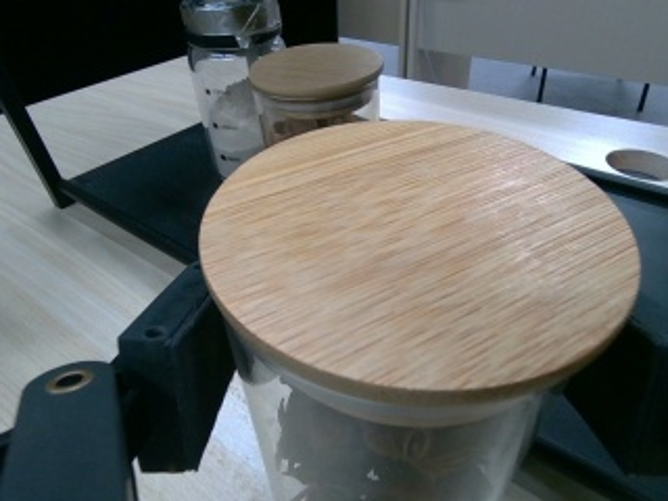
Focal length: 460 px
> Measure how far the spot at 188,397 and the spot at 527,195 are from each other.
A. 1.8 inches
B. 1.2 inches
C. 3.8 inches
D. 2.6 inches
D. 2.6 inches
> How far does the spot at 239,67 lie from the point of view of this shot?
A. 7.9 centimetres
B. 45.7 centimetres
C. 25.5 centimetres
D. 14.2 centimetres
C. 25.5 centimetres
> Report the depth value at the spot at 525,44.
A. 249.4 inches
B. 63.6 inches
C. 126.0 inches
B. 63.6 inches
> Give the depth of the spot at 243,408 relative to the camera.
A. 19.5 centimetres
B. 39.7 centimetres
A. 19.5 centimetres
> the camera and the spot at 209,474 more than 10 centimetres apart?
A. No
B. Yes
B. Yes
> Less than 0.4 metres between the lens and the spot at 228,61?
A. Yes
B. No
A. Yes
